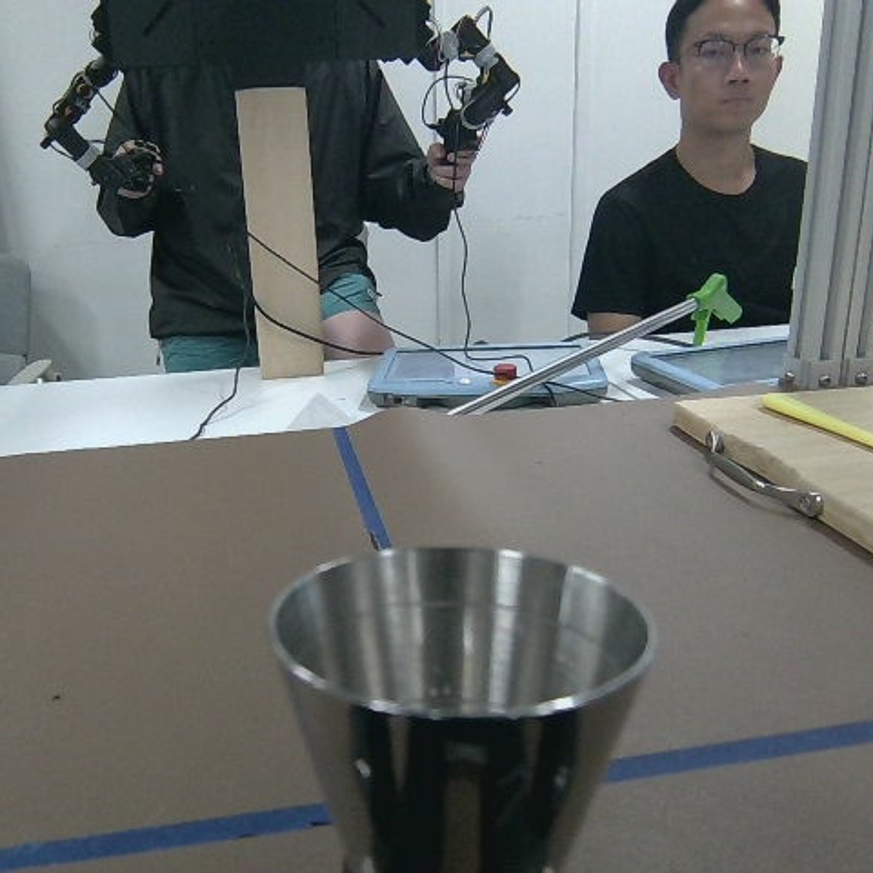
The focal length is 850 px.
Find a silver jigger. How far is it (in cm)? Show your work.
Location: (453, 781)
Edge pixels: (295, 710), (626, 710)
Apparent size = 626 - 295 = 331 px
True size ≈ 7.9 cm
Distance from the camera = focal length · true size / apparent size = 850 · 7.9 / 331 = 20.3 cm
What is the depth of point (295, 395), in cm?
115.5
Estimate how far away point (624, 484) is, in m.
0.51
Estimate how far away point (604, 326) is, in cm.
152.3
